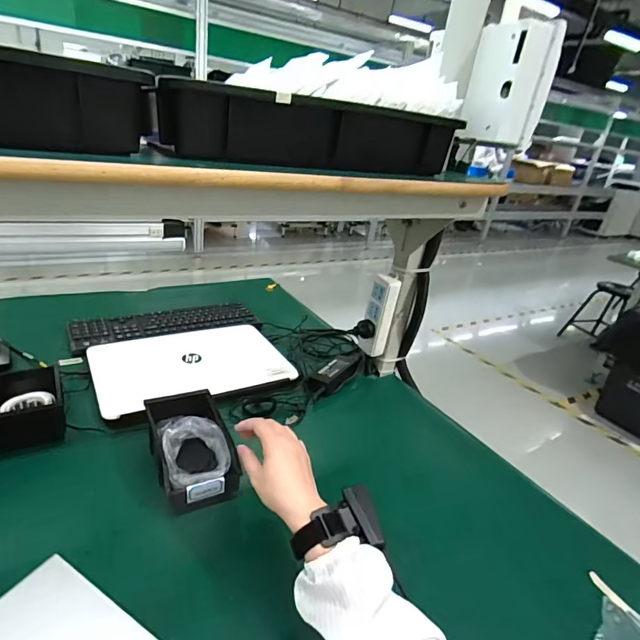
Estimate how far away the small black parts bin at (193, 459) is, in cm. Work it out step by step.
Edges: (180, 394), (208, 505)
True size ≈ 17.2 cm
Apparent size = √((208 - 180)² + (505 - 394)²) = 114 px
Focal length ≈ 420 px
Depth = focal length · true size / apparent size = 420 · 17.2 / 114 = 63.4 cm
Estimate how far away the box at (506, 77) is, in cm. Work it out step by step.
Edges: (530, 18), (495, 144)
True size ≈ 20.7 cm
Apparent size = √((530 - 495)² + (144 - 18)²) = 131 px
Depth = focal length · true size / apparent size = 420 · 20.7 / 131 = 66.4 cm
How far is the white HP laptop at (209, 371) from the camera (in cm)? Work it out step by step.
Edges: (92, 385), (273, 345)
True size ≈ 38.3 cm
Apparent size = √((273 - 92)² + (385 - 345)²) = 185 px
Depth = focal length · true size / apparent size = 420 · 38.3 / 185 = 87.0 cm
